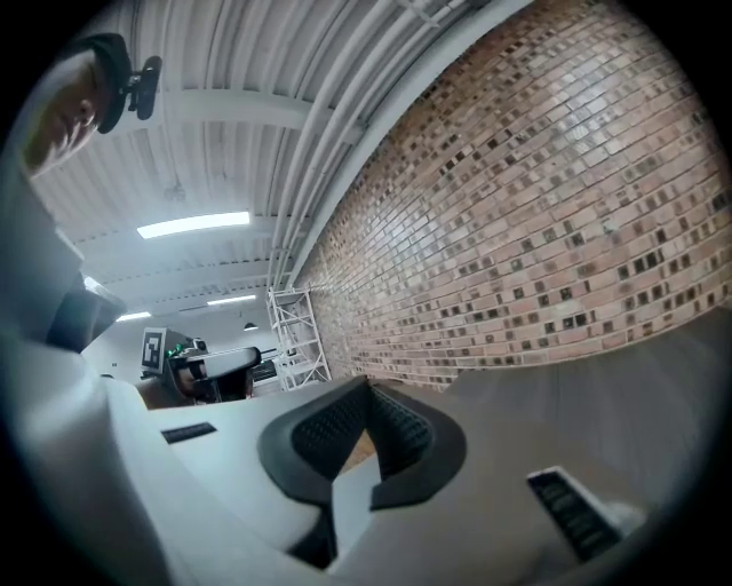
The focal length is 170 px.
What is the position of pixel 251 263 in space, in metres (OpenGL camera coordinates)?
(-2.670, 0.568, -3.507)

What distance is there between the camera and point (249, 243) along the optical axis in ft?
9.488

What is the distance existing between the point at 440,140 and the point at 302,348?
3989 mm

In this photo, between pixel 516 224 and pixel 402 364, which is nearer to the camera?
pixel 516 224

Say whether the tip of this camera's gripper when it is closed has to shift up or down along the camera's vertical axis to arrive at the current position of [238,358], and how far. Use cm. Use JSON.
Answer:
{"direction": "down", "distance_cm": 4.6}

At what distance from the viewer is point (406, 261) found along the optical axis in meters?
1.130

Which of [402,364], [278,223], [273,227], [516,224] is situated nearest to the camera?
[516,224]

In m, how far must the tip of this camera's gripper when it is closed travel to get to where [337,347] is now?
2.320

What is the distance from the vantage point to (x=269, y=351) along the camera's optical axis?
4.118 metres

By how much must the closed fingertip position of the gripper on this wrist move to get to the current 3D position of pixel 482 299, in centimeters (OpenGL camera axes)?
(58.6, -0.2, -65.1)

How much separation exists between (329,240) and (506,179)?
71.56 inches

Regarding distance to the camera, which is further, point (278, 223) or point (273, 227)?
point (273, 227)

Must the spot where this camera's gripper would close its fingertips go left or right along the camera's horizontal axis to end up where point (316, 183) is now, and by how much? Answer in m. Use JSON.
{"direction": "left", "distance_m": 0.499}

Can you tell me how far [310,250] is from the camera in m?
2.586

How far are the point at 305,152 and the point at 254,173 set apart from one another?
0.697 meters

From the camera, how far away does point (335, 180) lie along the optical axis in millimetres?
1712

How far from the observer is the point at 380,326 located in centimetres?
145.5

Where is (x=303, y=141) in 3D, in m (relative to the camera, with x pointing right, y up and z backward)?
(-0.496, 1.167, -1.063)

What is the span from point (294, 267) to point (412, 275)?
313.5 cm

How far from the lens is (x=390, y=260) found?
1246mm

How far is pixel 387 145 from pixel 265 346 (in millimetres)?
4929

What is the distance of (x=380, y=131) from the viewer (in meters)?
1.080

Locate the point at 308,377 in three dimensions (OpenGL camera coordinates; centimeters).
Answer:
(-99.8, -153.1, -266.6)

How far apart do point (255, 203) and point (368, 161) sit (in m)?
1.774

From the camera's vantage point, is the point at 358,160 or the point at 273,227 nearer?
the point at 358,160

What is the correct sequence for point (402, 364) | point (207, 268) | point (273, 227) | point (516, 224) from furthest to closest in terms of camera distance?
point (207, 268) → point (273, 227) → point (402, 364) → point (516, 224)

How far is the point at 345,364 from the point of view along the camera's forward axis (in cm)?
213.7
